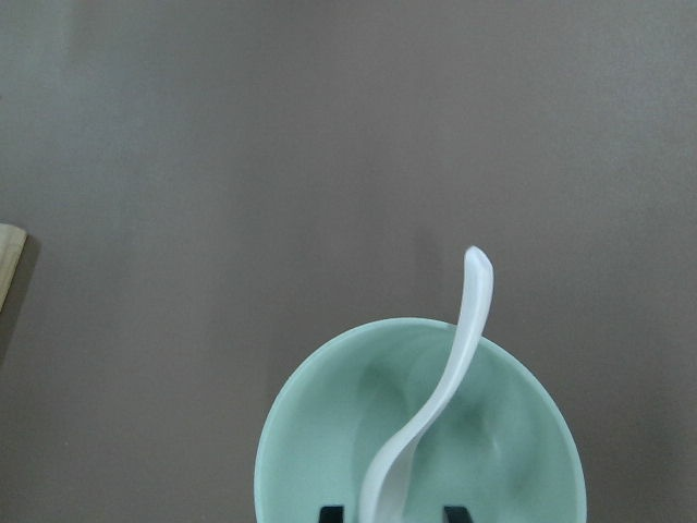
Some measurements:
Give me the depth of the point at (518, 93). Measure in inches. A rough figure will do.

Its depth is about 12 inches.

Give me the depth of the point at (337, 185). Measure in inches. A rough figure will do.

Its depth is about 13 inches.

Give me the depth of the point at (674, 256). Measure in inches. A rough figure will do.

Its depth is about 10 inches.

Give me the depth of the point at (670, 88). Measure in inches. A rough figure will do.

Its depth is about 11 inches.

